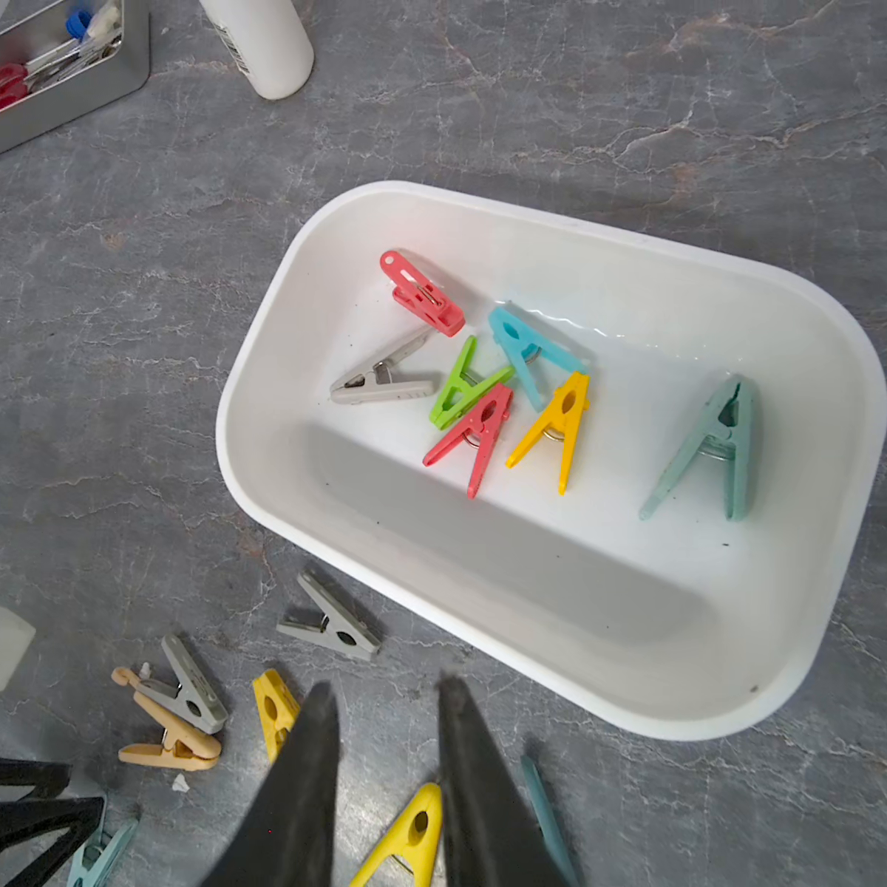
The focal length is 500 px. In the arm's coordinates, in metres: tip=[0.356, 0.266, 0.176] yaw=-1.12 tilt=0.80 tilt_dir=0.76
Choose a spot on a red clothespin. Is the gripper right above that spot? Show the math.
Red clothespin: at (419, 297)
Going straight down, the gripper lands at: (480, 642)
Error right in the image ≈ -0.020 m
Error up in the image ≈ 0.162 m
Image right, in the arm's axes = (cos(yaw), sin(yaw)) = (cos(-1.12), sin(-1.12)) = (0.436, -0.900)
Image up, in the arm's axes = (-sin(yaw), cos(yaw)) = (0.900, 0.436)
Move = error right × image right + error up × image up = -0.020 × (0.436, -0.900) + 0.162 × (0.900, 0.436) = (0.137, 0.089) m
New position = tip + move = (0.356, 0.266) + (0.137, 0.089) = (0.493, 0.355) m
Distance to move = √(0.137² + 0.089²) = 0.163 m
Lined up (within 0.02 m)? 0.163 ≥ 0.02, so no
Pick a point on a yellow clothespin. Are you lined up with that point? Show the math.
Yellow clothespin: at (562, 417)
Going straight down, the gripper lands at: (480, 642)
Error right in the image ≈ 0.046 m
Error up in the image ≈ 0.098 m
Image right, in the arm's axes = (cos(yaw), sin(yaw)) = (cos(-1.12), sin(-1.12)) = (0.436, -0.900)
Image up, in the arm's axes = (-sin(yaw), cos(yaw)) = (0.900, 0.436)
Move = error right × image right + error up × image up = 0.046 × (0.436, -0.900) + 0.098 × (0.900, 0.436) = (0.108, 0.001) m
New position = tip + move = (0.356, 0.266) + (0.108, 0.001) = (0.464, 0.267) m
Distance to move = √(0.108² + 0.001²) = 0.108 m
Lined up (within 0.02 m)? 0.108 ≥ 0.02, so no
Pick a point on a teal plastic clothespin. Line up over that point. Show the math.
Teal plastic clothespin: at (719, 438)
Going straight down, the gripper lands at: (480, 642)
Error right in the image ≈ 0.110 m
Error up in the image ≈ 0.082 m
Image right, in the arm's axes = (cos(yaw), sin(yaw)) = (cos(-1.12), sin(-1.12)) = (0.436, -0.900)
Image up, in the arm's axes = (-sin(yaw), cos(yaw)) = (0.900, 0.436)
Move = error right × image right + error up × image up = 0.110 × (0.436, -0.900) + 0.082 × (0.900, 0.436) = (0.122, -0.063) m
New position = tip + move = (0.356, 0.266) + (0.122, -0.063) = (0.478, 0.203) m
Distance to move = √(0.122² + (-0.063)²) = 0.137 m
Lined up before the move (within 0.02 m)? 0.137 ≥ 0.02, so no
